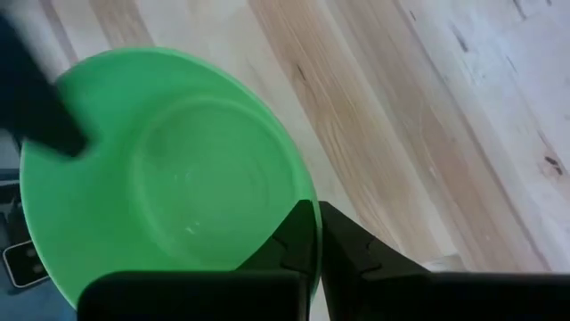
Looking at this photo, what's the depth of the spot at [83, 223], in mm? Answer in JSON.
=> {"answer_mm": 142}
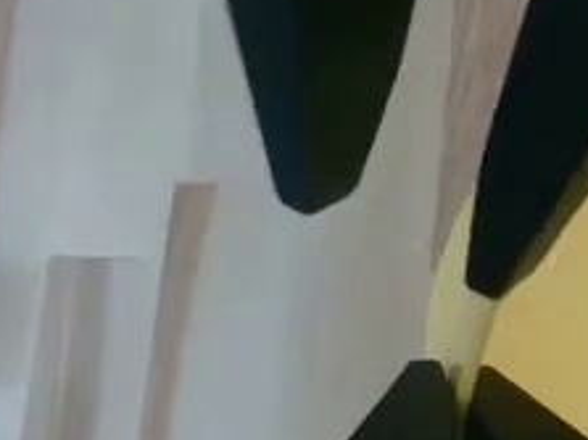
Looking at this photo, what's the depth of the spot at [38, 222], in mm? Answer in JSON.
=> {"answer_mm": 294}
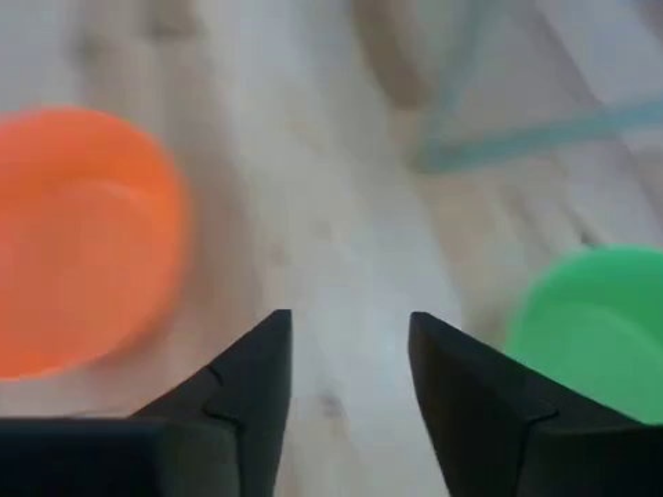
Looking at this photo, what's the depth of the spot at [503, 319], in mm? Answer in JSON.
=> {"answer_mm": 217}
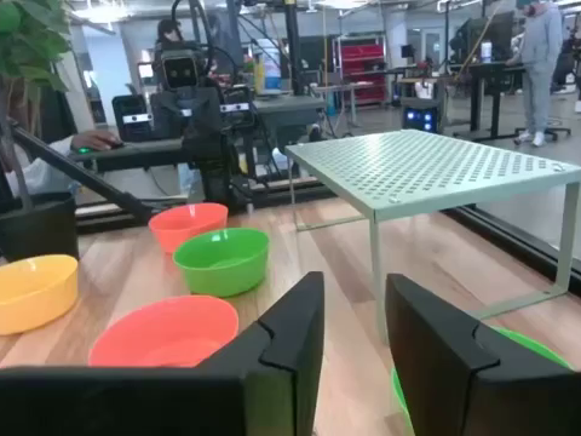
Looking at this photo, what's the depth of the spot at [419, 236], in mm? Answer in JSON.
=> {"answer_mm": 553}
